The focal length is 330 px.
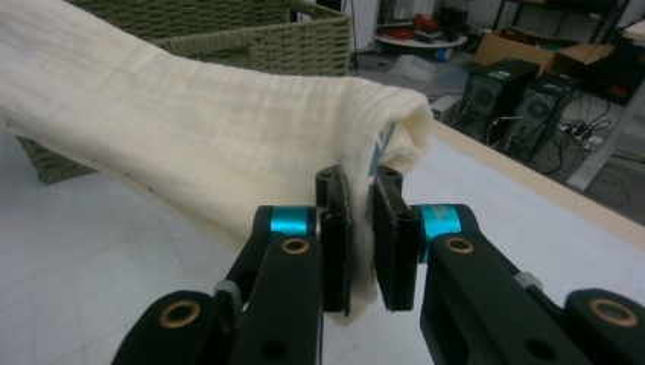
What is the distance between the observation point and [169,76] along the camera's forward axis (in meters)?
0.167

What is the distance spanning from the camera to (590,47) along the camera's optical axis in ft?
7.076

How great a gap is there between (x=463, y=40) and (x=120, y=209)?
10.333ft

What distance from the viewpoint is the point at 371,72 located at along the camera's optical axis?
2502 mm

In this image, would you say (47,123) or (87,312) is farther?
(87,312)

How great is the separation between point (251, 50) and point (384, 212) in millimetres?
351

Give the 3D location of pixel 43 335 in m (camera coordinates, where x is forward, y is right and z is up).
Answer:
(0.211, -0.179, -0.099)

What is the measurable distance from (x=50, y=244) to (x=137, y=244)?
0.227 feet

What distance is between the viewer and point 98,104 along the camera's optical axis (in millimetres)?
167

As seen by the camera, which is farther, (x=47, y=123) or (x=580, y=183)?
(x=580, y=183)

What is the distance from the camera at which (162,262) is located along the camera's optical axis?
260 mm

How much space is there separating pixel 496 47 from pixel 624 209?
4.683 feet

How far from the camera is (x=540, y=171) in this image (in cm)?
154.7

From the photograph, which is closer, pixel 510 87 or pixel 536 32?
pixel 510 87

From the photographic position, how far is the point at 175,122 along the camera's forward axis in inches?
6.38

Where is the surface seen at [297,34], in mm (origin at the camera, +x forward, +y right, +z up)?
(405, -30, 181)

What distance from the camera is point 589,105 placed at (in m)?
2.103

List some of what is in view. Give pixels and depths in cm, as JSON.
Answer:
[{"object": "cloth", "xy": [189, 137], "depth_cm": 16.0}]
